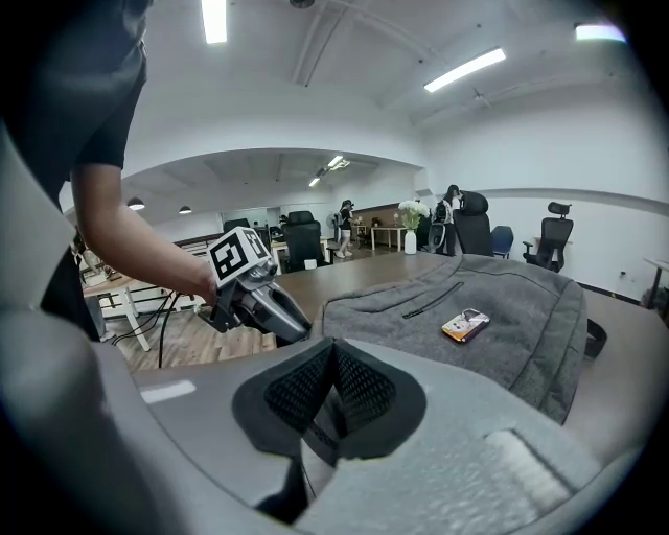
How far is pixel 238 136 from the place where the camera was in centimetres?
157.8

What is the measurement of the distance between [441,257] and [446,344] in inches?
24.86

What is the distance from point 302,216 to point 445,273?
1.837 metres

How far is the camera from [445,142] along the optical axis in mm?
2359

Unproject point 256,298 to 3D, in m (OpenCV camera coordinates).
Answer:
(-0.105, 0.051, 0.199)

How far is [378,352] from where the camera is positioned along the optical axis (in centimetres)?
8.4

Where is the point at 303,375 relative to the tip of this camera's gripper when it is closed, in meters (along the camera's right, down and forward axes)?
(-0.009, 0.010, -0.032)

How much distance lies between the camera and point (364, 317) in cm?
23.4

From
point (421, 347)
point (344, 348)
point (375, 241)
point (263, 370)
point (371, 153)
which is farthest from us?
point (375, 241)

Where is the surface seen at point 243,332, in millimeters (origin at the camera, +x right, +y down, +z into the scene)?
(-877, 697, 1329)

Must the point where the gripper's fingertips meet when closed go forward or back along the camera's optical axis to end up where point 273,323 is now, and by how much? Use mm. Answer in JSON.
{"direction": "forward", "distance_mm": 98}

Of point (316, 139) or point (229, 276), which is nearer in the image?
point (229, 276)

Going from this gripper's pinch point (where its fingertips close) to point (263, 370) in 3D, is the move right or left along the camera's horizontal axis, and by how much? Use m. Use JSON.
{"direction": "left", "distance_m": 0.027}

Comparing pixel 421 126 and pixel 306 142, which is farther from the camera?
pixel 421 126

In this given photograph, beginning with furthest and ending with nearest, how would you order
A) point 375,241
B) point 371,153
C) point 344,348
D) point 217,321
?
point 375,241 > point 371,153 > point 217,321 > point 344,348

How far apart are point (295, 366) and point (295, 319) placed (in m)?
0.164

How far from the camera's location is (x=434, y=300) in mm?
259

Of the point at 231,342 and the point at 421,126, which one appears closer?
the point at 231,342

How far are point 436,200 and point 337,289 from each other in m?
3.682

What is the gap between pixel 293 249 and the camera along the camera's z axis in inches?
73.01

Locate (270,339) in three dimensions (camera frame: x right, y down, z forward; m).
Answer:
(-0.559, 0.689, 1.253)

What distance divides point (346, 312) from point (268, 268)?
5.83 inches

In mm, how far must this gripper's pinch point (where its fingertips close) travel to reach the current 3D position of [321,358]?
19

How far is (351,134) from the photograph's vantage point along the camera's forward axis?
2.185 metres

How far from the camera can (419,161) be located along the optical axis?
9.210 ft

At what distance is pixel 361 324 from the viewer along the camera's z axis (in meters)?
0.217

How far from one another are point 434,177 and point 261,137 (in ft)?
11.099
